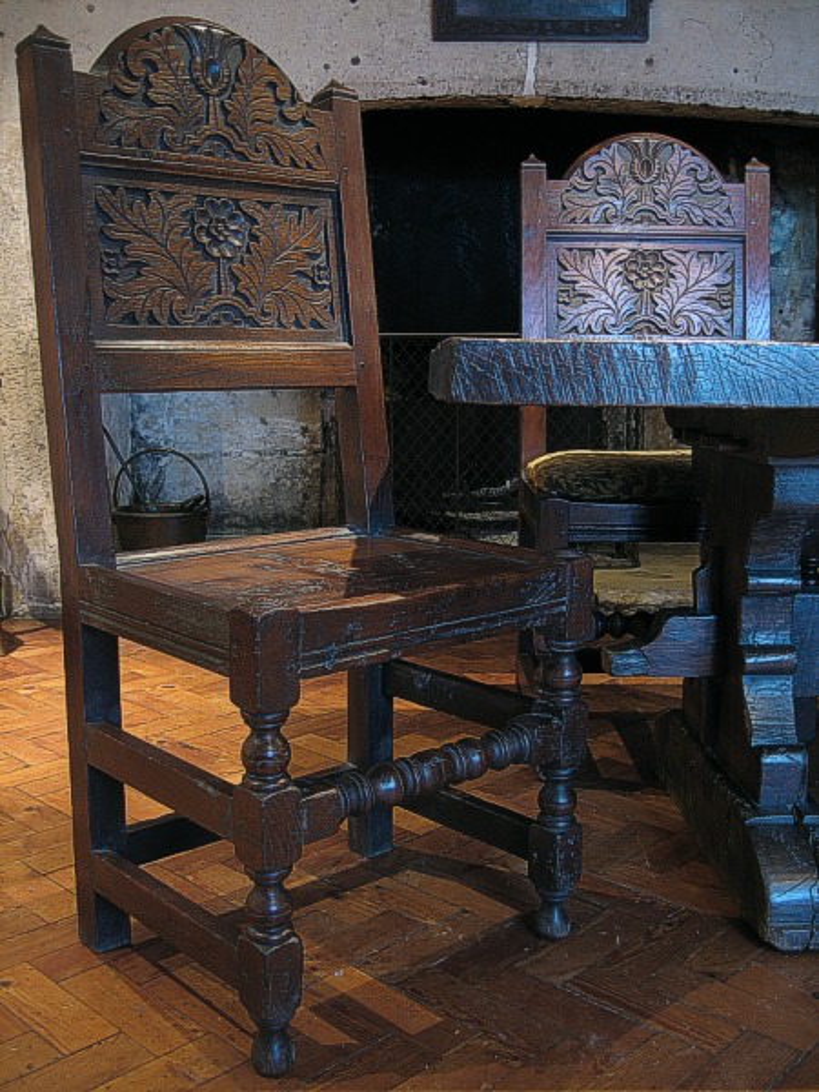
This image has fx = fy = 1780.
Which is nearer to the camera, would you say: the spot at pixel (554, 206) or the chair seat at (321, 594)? chair seat at (321, 594)
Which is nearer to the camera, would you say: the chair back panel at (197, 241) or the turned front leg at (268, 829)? turned front leg
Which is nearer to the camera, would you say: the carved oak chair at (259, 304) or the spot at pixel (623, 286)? carved oak chair at (259, 304)
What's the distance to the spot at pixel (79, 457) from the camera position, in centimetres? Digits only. 206.8
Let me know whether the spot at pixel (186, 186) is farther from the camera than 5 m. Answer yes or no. no
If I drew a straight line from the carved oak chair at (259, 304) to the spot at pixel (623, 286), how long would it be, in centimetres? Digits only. 103.3
